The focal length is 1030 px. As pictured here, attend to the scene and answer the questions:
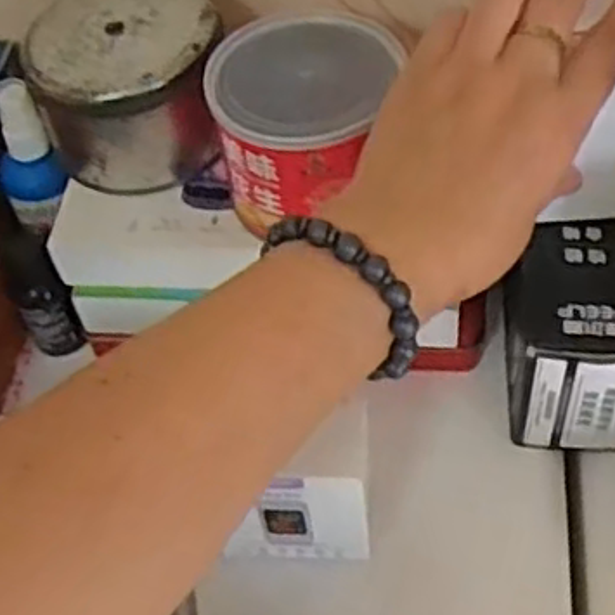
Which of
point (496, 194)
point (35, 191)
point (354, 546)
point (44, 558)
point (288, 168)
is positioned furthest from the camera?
point (35, 191)

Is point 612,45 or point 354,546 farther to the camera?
point 354,546

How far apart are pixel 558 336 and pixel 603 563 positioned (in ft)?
0.401

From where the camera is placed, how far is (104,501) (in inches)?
11.54

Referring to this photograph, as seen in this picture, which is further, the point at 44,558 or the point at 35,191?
the point at 35,191

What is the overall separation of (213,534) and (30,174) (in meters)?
0.259

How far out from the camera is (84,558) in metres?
0.288

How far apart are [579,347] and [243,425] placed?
185 millimetres

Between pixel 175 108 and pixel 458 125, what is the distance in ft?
0.483

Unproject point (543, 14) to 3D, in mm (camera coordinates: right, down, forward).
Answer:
(88, -109, 377)

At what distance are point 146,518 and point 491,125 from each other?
0.187 metres

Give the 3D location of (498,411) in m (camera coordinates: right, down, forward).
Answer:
(0.096, 0.052, 0.518)

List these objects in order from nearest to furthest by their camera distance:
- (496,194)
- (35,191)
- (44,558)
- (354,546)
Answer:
1. (44,558)
2. (496,194)
3. (354,546)
4. (35,191)

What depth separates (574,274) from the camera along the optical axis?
1.523 feet

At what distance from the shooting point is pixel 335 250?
1.150ft

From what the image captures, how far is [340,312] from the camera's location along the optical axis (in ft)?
1.131

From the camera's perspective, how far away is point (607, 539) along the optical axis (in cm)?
49.6

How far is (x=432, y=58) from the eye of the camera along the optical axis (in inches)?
15.11

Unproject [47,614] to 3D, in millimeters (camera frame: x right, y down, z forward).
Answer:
(-70, 83, 282)

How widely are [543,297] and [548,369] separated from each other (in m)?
0.032

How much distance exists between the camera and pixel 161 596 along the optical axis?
315 mm

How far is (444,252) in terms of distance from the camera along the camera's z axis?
36.4 centimetres
